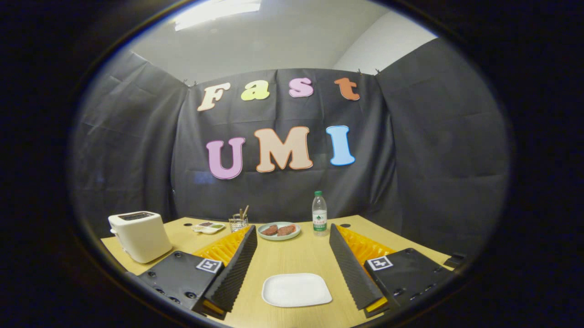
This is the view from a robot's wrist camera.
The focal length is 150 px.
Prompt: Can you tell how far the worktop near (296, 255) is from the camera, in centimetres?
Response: Maybe 43.3 centimetres.

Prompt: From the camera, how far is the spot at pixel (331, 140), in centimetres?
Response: It's about 98.5 centimetres away.

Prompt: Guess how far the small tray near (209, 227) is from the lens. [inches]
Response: It's 26.1 inches away.

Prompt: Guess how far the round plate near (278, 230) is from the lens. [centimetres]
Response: Somewhere near 65.8 centimetres.

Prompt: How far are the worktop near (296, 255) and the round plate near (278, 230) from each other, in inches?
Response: Roughly 9.5 inches.

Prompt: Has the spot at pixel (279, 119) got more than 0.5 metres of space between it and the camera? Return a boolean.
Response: True

